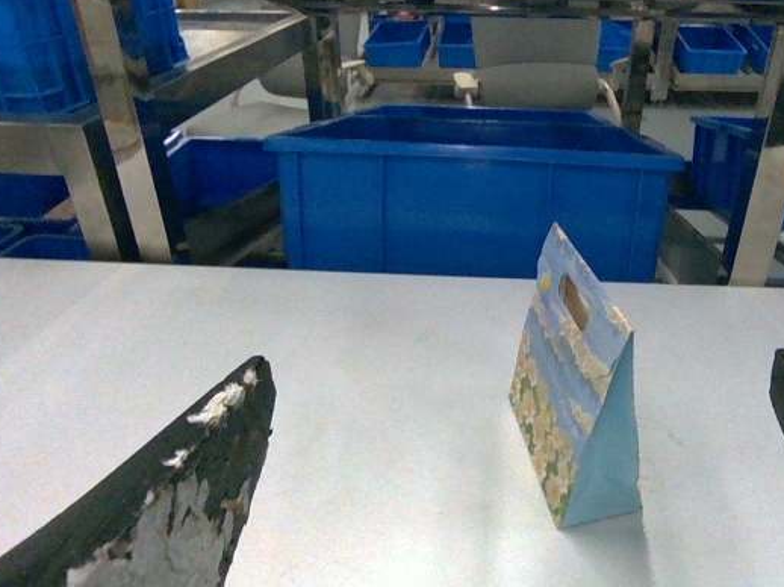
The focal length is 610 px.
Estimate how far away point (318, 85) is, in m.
1.280
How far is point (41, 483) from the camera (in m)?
0.408
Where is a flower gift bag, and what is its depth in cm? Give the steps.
Location: (571, 394)
Edges: (564, 234), (579, 523)
Apparent size = √((579 − 564)² + (523 − 234)²) = 289 px
Real size ≈ 18.1 cm
Depth = focal length × real size ÷ apparent size = 610 × 18.1 ÷ 289 = 38.2 cm
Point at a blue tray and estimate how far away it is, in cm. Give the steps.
Location: (409, 194)
Edges: (280, 186), (666, 198)
Apparent size = √((666 − 280)² + (198 − 186)²) = 386 px
Real size ≈ 44.2 cm
Depth = focal length × real size ÷ apparent size = 610 × 44.2 ÷ 386 = 69.8 cm
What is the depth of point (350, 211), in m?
0.709
